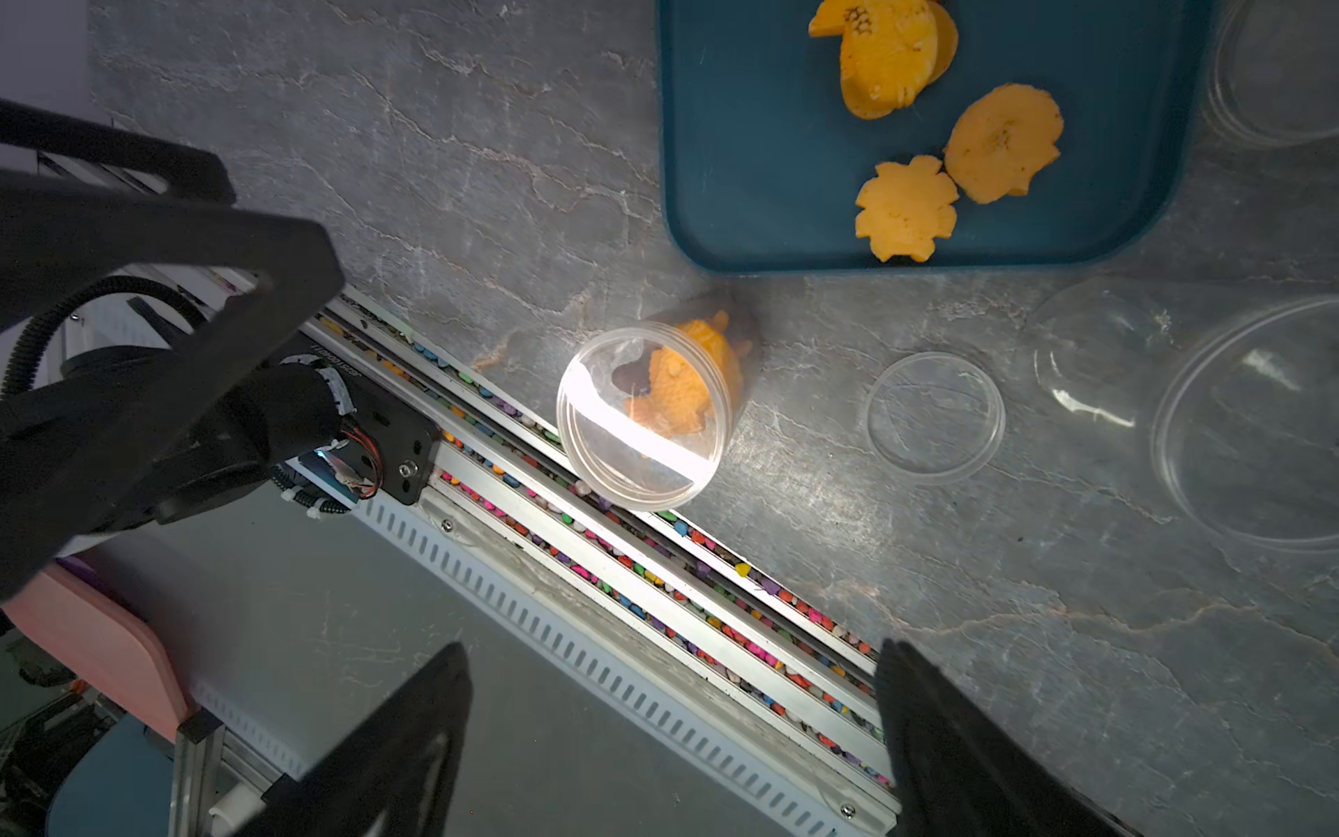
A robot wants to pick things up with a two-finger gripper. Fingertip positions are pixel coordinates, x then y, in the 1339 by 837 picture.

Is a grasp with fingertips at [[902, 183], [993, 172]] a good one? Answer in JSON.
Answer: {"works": false, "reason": "too_narrow"}

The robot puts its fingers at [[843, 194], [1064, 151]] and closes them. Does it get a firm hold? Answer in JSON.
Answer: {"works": true}

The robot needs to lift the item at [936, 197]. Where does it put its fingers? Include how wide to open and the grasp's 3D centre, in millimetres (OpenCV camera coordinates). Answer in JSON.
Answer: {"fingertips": [[843, 197], [1061, 171]], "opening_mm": 89, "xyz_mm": [126, -96, 217]}

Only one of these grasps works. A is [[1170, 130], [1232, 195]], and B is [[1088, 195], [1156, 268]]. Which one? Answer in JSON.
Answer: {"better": "B", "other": "slips"}

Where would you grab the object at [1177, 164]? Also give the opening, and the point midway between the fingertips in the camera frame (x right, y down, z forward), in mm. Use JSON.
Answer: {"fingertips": [[1108, 195], [1163, 242]], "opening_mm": 30, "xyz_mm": [200, -76, 203]}

